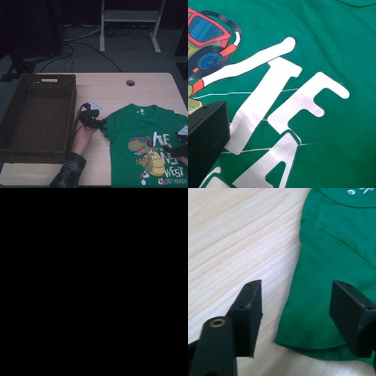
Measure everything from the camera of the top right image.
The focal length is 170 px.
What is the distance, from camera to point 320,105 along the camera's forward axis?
0.332 feet

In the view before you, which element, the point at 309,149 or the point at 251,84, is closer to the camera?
the point at 309,149

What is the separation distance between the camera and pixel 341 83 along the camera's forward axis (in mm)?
93

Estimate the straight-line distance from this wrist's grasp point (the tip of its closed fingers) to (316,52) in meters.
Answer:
0.04

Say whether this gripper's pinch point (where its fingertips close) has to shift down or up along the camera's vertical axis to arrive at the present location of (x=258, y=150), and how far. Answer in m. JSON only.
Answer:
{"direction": "down", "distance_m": 0.024}

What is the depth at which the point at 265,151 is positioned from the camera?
9.2 cm

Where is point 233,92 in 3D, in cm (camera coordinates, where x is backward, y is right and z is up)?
(-11.0, -3.1, 0.1)

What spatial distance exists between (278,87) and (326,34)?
58 mm

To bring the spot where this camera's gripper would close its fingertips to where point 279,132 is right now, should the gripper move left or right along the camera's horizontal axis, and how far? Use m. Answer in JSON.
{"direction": "left", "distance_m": 0.018}

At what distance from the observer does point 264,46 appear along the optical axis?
127 mm

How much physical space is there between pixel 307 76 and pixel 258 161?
0.06 metres

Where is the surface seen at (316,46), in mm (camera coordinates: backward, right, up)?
(-123, 25, 35)

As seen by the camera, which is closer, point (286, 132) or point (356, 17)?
point (286, 132)

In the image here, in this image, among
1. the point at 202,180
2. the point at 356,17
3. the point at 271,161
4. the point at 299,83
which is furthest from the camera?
the point at 356,17

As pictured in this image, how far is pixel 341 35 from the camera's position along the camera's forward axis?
0.415 feet

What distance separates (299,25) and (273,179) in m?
0.11

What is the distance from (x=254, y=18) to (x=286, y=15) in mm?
27

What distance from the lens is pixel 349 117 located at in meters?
0.08

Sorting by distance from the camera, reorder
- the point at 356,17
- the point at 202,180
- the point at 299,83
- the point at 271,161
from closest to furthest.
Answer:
the point at 202,180
the point at 271,161
the point at 299,83
the point at 356,17

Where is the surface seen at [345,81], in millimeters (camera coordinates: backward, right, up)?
(-93, 35, 7)

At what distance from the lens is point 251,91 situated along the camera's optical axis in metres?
0.11

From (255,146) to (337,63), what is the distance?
6.9 centimetres

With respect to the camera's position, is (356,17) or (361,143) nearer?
(361,143)

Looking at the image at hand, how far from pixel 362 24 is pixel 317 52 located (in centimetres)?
4.7

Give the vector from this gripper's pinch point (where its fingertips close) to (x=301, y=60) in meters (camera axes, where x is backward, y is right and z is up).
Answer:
(-0.007, -0.003, 0.030)

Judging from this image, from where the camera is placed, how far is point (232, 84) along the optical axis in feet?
0.37

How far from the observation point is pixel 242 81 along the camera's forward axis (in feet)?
0.37
